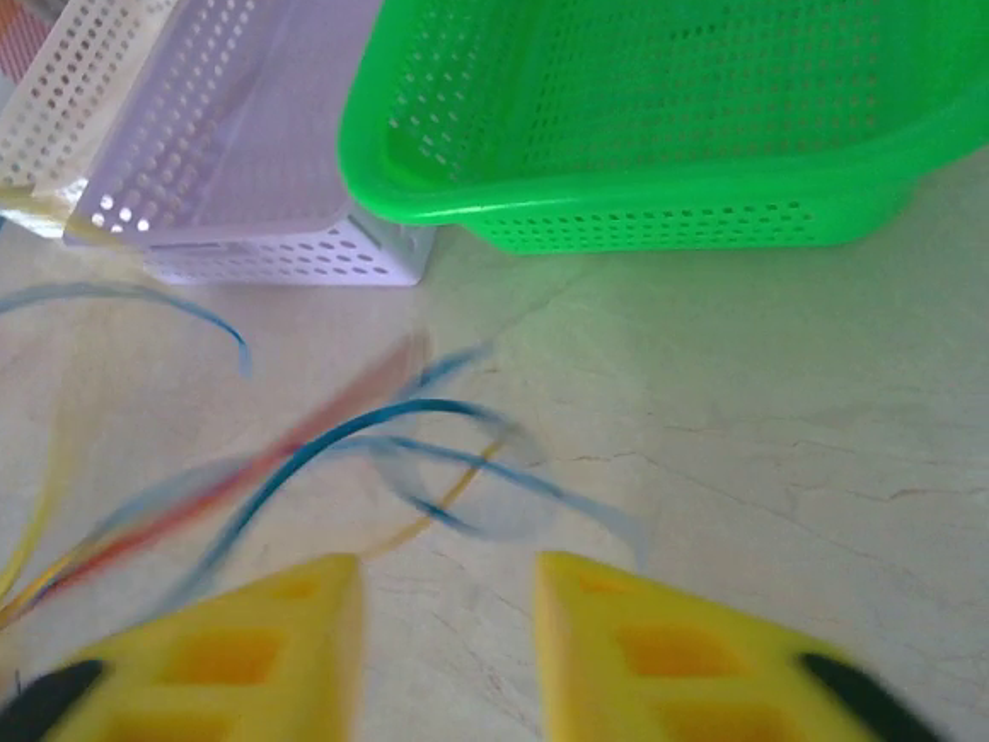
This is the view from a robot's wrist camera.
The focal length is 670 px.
In the pointing direction, the distance still to close between the jaws and the green basket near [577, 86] is 13.3 inches.
Relative to the end effector, the green basket falls on the right.
